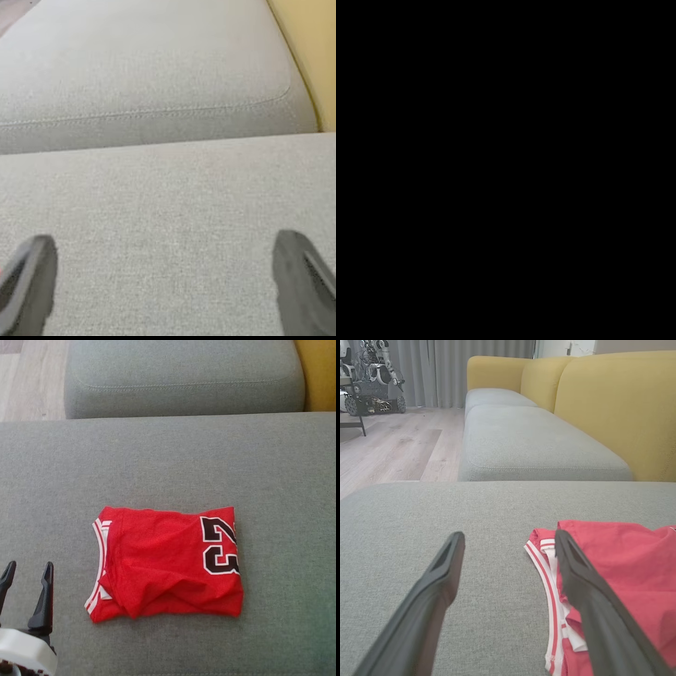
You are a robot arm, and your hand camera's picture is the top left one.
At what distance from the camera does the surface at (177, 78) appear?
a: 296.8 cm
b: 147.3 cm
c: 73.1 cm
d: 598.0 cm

c

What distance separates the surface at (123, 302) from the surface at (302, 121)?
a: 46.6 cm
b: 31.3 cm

a

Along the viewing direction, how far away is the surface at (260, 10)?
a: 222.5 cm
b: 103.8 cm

b

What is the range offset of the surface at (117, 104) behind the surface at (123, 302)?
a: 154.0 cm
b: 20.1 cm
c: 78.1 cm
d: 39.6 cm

d

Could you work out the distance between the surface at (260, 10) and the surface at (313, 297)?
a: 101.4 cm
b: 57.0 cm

a

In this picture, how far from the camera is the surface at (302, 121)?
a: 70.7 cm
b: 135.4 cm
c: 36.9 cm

a

